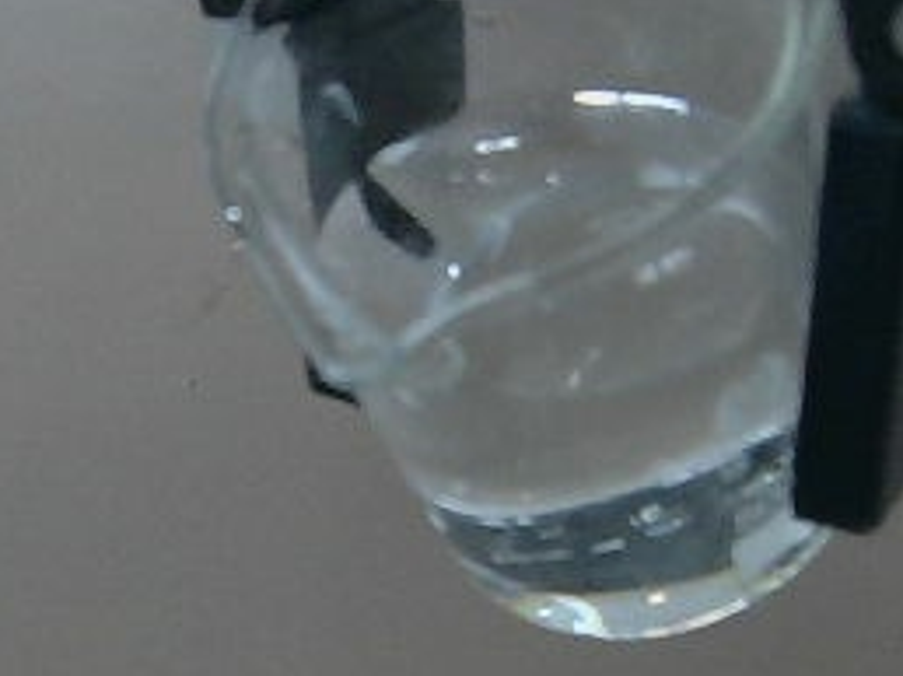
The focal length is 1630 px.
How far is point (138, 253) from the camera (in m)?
0.489
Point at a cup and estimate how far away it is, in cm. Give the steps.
Pixel: (516, 103)
Opposite edges: (237, 226), (814, 238)
Span in the image = √((814 - 237)² + (238 - 226)²) = 577 px
Actual span ≈ 4.7 cm
Distance = focal length × actual span / span in the image = 1630 × 4.7 / 577 = 13.3 cm
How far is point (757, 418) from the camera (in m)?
0.131
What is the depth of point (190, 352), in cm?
45.0
